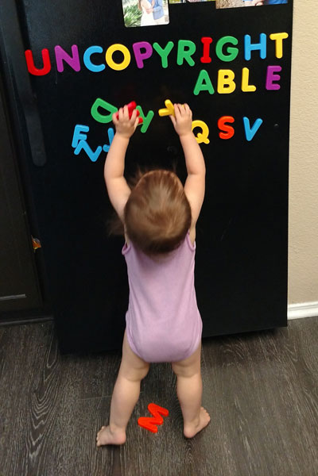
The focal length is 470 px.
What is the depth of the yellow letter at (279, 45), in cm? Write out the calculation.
Edge pixels: (278, 32), (278, 58)
Physical size ≈ 7.5 cm
Size in the image = 58 − 32 = 26 px
Distance from the camera = focal length × physical size / size in the image = 470 × 7.5 / 26 = 135.6 cm
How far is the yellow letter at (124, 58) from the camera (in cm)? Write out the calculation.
Edge pixels: (117, 43), (117, 71)
Physical size ≈ 7.7 cm
Size in the image = 71 − 43 = 28 px
Distance from the camera = focal length × physical size / size in the image = 470 × 7.7 / 28 = 129.2 cm
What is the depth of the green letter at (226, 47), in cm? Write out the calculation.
Edge pixels: (226, 36), (226, 61)
Physical size ≈ 7.5 cm
Size in the image = 61 − 36 = 25 px
Distance from the camera = focal length × physical size / size in the image = 470 × 7.5 / 25 = 141.0 cm
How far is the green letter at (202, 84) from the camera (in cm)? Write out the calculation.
Edge pixels: (203, 69), (203, 91)
Physical size ≈ 6.5 cm
Size in the image = 91 − 69 = 22 px
Distance from the camera = focal length × physical size / size in the image = 470 × 6.5 / 22 = 138.9 cm
